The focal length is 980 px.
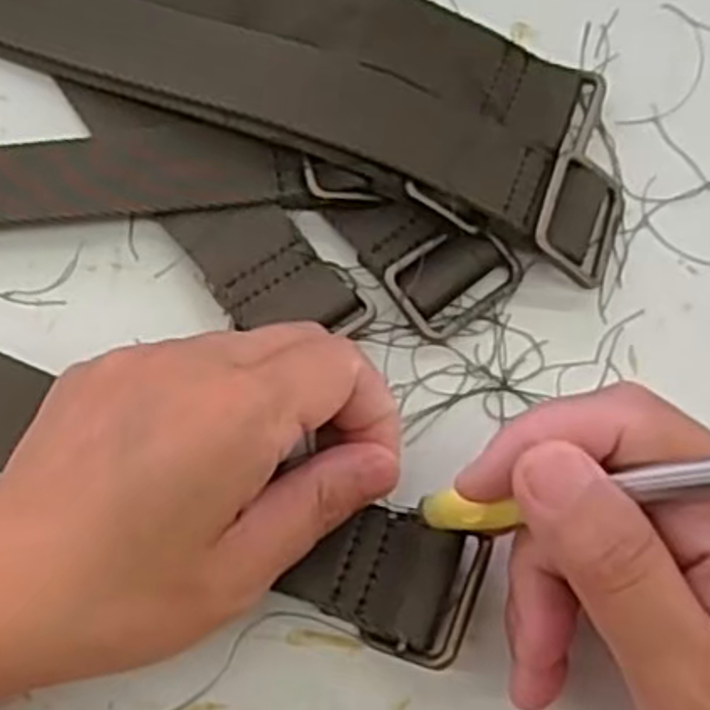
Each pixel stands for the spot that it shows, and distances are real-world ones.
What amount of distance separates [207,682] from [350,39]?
216 millimetres

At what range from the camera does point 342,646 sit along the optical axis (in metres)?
0.29

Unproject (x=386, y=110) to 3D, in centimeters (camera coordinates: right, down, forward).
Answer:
(1.0, -8.2, 33.0)

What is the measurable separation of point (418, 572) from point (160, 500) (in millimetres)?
88

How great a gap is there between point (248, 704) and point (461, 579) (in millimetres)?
71

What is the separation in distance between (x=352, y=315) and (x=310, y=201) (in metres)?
0.04

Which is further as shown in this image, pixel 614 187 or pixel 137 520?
pixel 614 187

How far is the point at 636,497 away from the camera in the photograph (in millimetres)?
230

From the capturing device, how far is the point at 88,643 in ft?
0.76

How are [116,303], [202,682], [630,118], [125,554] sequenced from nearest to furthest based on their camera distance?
[125,554], [202,682], [116,303], [630,118]

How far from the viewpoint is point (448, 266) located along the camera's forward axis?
1.064 feet

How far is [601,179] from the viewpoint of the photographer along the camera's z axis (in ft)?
1.12

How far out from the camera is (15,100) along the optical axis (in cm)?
34.0

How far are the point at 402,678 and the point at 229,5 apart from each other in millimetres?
234

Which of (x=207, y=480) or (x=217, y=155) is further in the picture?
(x=217, y=155)

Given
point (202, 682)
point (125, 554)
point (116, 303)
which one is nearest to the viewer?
point (125, 554)

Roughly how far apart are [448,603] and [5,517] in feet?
0.41

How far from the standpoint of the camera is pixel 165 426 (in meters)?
0.24

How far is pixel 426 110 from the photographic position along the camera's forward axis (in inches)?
13.13

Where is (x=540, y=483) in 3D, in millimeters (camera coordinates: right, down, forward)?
(41, 29, 229)

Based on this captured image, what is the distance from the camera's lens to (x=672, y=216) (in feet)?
1.14

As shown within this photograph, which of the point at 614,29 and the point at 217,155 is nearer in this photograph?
the point at 217,155

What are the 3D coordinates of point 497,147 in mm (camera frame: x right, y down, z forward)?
(47, -70, 335)
